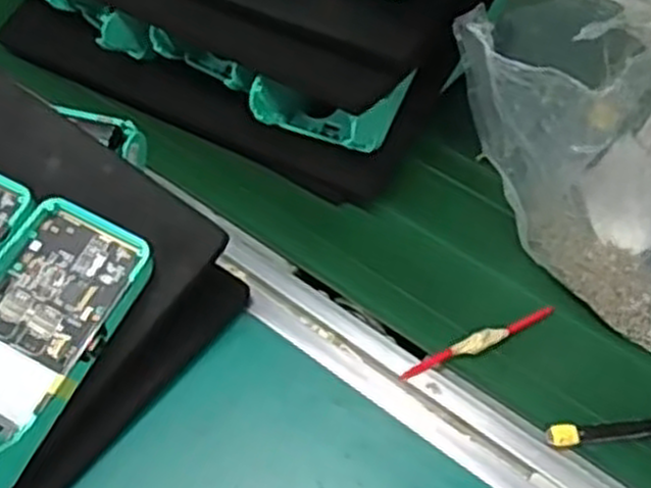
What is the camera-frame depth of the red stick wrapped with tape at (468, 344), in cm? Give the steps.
Edges: (402, 380), (550, 306)
True size parallel to the image plane ≈ 10.2 cm
Size in pixels = sqrt((550 - 402)^2 + (380 - 306)^2) = 165 px
Focal length ≈ 810 px
Distance from the camera = focal length * true size / size in pixels = 810 * 10.2 / 165 = 50.1 cm
